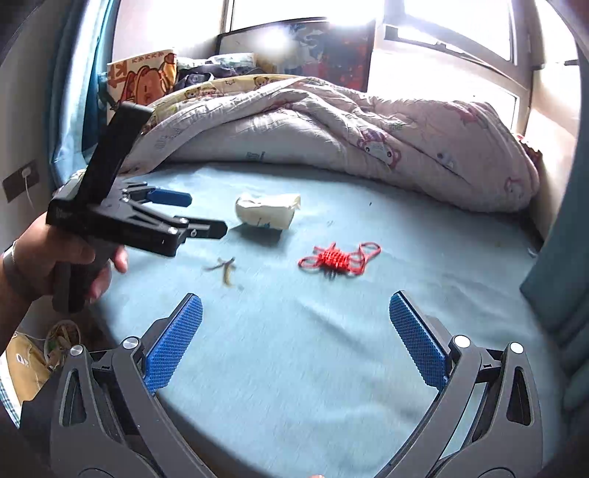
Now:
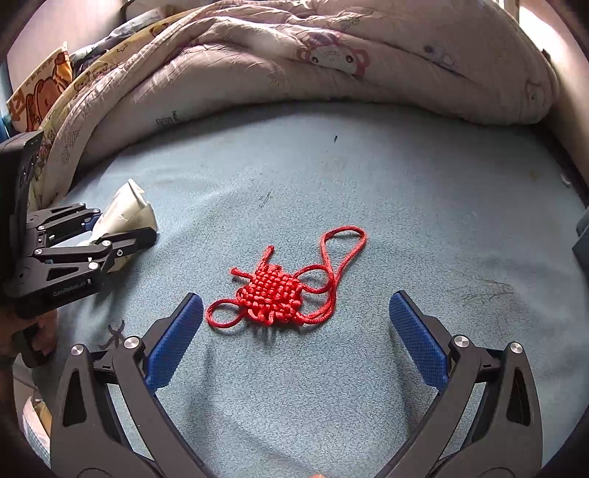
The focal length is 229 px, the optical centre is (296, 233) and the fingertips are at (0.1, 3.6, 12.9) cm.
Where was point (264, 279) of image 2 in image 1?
[332, 252]
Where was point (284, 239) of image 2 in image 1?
[340, 241]
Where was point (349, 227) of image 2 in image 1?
[373, 243]
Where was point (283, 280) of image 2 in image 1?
[341, 254]
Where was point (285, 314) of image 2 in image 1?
[342, 266]
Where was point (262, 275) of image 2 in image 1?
[331, 250]
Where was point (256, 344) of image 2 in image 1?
[325, 277]
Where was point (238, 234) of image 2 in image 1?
[315, 234]
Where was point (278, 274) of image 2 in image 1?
[339, 252]
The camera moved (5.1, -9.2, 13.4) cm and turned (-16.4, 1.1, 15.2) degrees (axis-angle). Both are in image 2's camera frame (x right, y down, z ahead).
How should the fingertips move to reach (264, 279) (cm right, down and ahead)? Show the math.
In image 1: (332, 252)
Lens distortion: small
Corrected for the turn = (332, 252) rotated by (16.4, -1.1, -15.2) degrees = (323, 177)
Parallax in y = 177 − 279 = -102 px
Pixels from centre = 177 − 233 = -56 px
Depth = (focal length × move down − pixels from centre × move ahead) ÷ parallax = (229 × (-9.2) − (-56) × 13.4) ÷ (-102) = (-2106.8 − (-750.4)) ÷ (-102) = -1356.4 ÷ (-102) = 13.3 cm
Right of the camera = (x − centre x) × depth ÷ focal length = (264 − 296) × 13.3 ÷ 229 = -1.9 cm
Down from the camera = (y − centre y) × depth ÷ focal length = (279 − 233) × 13.3 ÷ 229 = 2.7 cm
Offset = (right, down, depth) − fingertips = (-1.9, 2.7, 13.3) − (0.1, 3.6, 12.9) = (-2.0, -0.9, 0.4) cm
Is that point where the fingertips would close? maybe
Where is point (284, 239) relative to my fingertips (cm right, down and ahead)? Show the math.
In image 1: (340, 241)
Lens distortion: small
Corrected for the turn = (340, 241) rotated by (16.4, -1.1, -15.2) degrees = (329, 163)
Parallax in y = 163 − 239 = -76 px
Pixels from centre = 163 − 233 = -70 px
Depth = (focal length × move down − pixels from centre × move ahead) ÷ parallax = (229 × (-9.2) − (-70) × 13.4) ÷ (-76) = (-2106.8 − (-938)) ÷ (-76) = -1168.8 ÷ (-76) = 15.4 cm
Right of the camera = (x − centre x) × depth ÷ focal length = (284 − 296) × 15.4 ÷ 229 = -0.8 cm
Down from the camera = (y − centre y) × depth ÷ focal length = (239 − 233) × 15.4 ÷ 229 = 0.4 cm
Offset = (right, down, depth) − fingertips = (-0.8, 0.4, 15.4) − (0.1, 3.6, 12.9) = (-0.9, -3.2, 2.5) cm
Is that point where the fingertips would close? no
